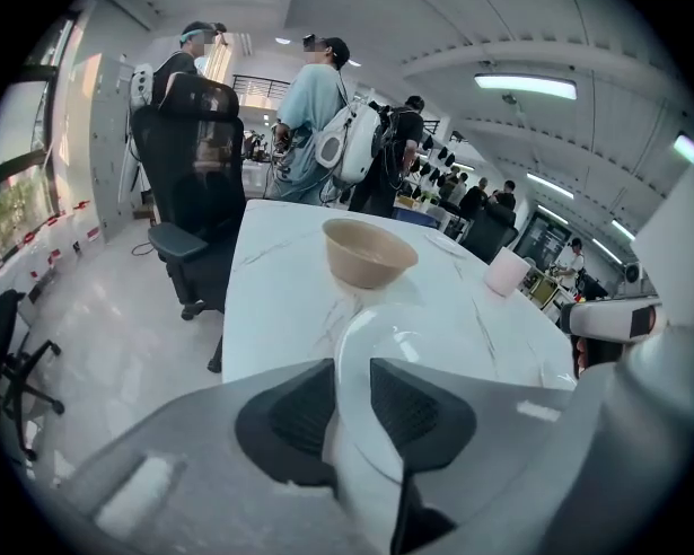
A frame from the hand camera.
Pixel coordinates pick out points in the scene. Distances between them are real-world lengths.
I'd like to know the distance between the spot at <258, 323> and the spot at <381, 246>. ~18.3 centimeters.
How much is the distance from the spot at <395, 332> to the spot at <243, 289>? ~15.0 centimeters.
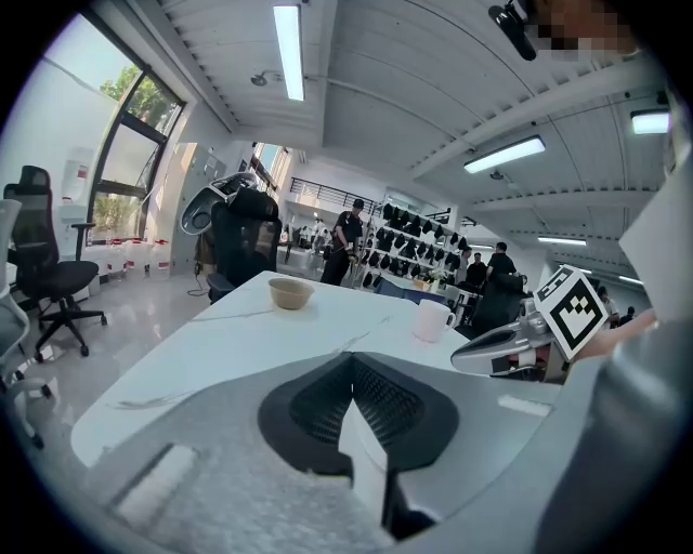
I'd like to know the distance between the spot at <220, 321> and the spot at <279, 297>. ~13.6 centimeters.
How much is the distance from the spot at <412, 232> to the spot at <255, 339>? ~303.9 centimeters.
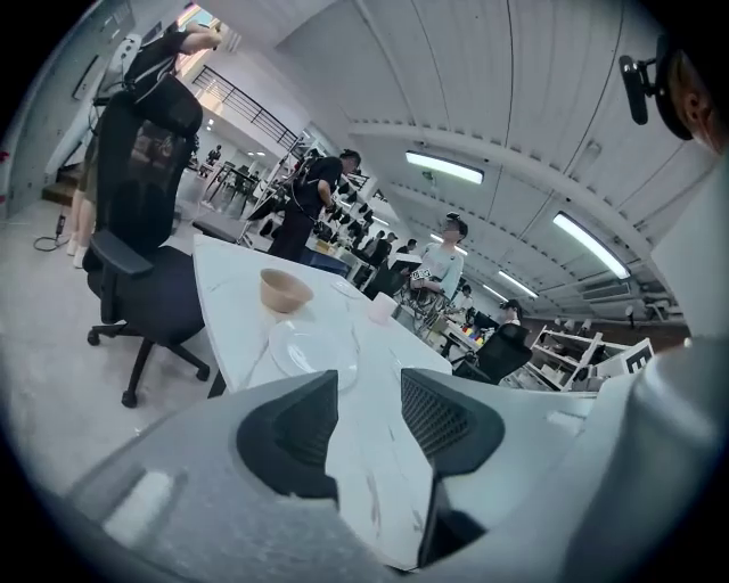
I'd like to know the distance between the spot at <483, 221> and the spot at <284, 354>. ~407.5 centimeters.
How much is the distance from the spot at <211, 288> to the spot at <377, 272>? ~218.6 centimeters.
